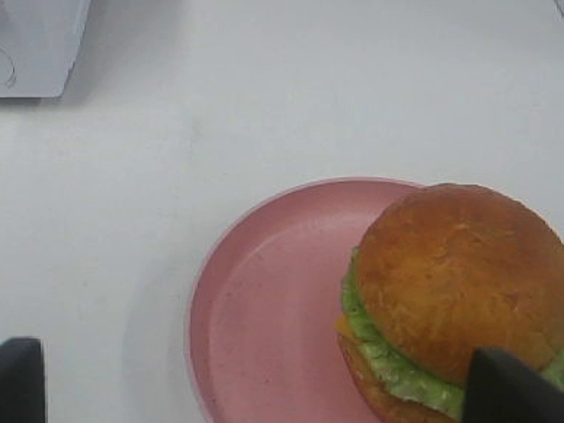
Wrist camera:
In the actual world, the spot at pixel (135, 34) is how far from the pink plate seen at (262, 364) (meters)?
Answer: ~0.317 m.
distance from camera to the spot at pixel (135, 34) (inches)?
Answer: ~23.0 in.
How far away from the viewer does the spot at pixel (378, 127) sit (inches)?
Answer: ~20.5 in.
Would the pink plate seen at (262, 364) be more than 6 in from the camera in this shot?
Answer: Yep.
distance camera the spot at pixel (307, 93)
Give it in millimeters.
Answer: ~542 mm.
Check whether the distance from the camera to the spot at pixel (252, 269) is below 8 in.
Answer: Nope.
